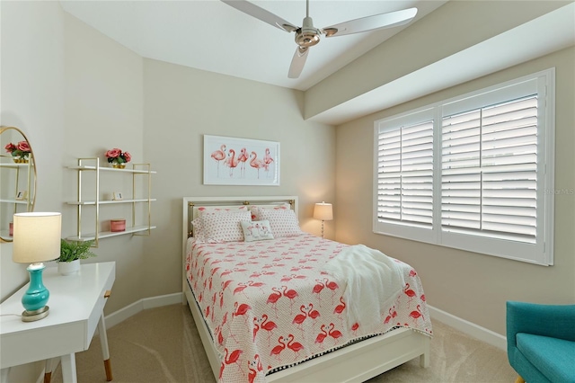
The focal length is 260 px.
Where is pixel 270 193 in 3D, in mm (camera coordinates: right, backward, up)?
(-246, -3799, -33)

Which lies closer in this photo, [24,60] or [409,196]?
[24,60]

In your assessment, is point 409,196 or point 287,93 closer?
point 409,196

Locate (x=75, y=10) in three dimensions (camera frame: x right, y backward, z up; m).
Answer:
(-1.85, -2.24, 1.58)

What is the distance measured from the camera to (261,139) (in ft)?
12.2

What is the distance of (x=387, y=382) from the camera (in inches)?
72.1

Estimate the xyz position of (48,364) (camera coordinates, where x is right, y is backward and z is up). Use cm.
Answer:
(-154, -166, -112)

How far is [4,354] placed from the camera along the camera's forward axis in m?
1.04

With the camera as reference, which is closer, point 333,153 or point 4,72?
point 4,72

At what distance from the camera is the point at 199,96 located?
3.30 meters

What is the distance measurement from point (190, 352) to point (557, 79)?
3.68 m

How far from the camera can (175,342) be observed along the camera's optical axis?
2.33 metres

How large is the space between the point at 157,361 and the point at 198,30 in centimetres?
296

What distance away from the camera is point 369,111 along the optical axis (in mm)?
3582

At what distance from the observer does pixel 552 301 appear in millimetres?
2006

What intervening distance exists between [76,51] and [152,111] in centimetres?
83

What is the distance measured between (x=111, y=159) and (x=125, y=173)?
0.91ft

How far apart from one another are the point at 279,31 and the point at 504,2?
174cm

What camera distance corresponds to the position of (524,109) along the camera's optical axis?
2.16 m

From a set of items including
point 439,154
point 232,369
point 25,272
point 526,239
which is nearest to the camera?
point 232,369

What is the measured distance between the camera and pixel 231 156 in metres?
3.49

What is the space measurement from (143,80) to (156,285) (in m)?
2.42

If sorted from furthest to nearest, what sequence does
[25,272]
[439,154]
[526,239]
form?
[439,154] > [526,239] > [25,272]
